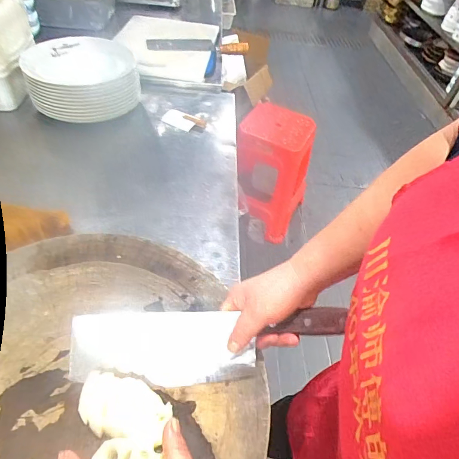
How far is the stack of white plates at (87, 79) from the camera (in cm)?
86.0
